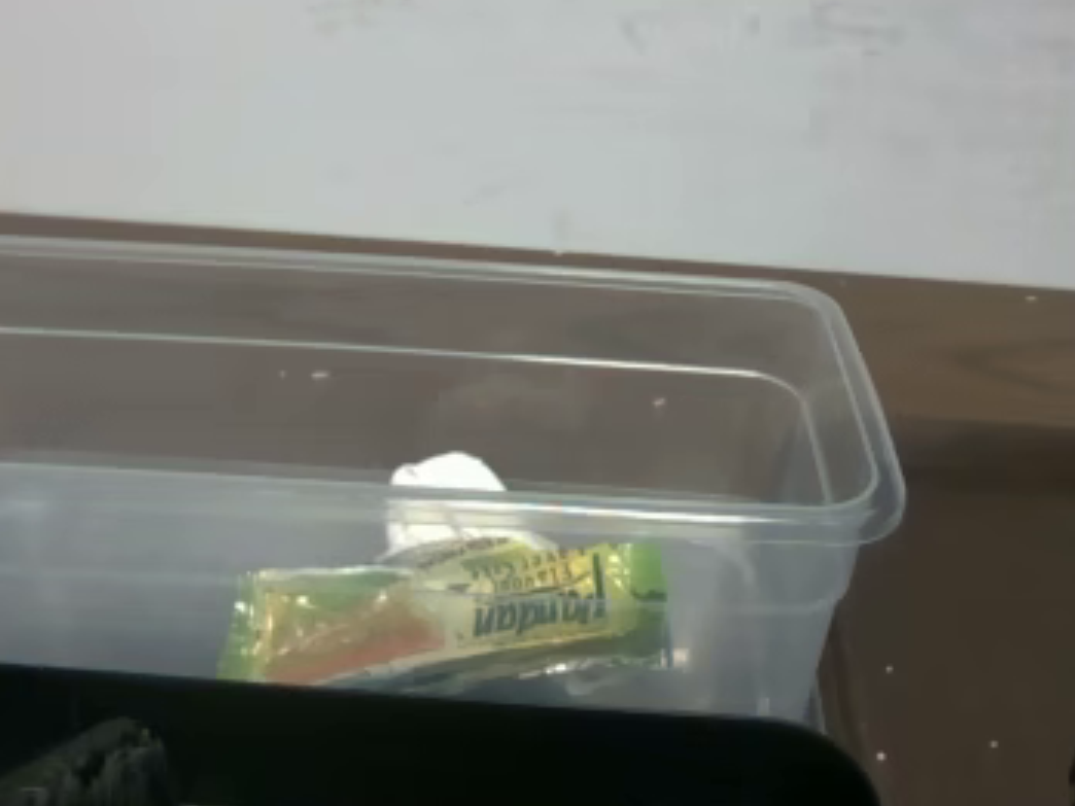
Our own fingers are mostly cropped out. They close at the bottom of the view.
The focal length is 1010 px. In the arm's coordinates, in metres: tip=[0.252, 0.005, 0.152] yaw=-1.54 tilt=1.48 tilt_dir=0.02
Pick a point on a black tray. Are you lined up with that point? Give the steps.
Black tray: at (511, 789)
Going straight down, the gripper lands: below the picture
Error right in the picture ≈ -0.017 m
Error up in the picture ≈ 0.115 m
Picture right, in the arm's axes = (cos(yaw), sin(yaw)) = (cos(-1.54), sin(-1.54)) = (0.031, -1.000)
Picture up, in the arm's axes = (-sin(yaw), cos(yaw)) = (1.000, 0.031)
Move = error right × picture right + error up × picture up = -0.017 × (0.031, -1.000) + 0.115 × (1.000, 0.031) = (0.114, 0.021) m
Target = tip + move = (0.252, 0.005) + (0.114, 0.021) = (0.366, 0.026) m
Distance to move = √(0.114² + 0.021²) = 0.116 m
Lined up (within 0.02 m)? 0.116 ≥ 0.02, so no
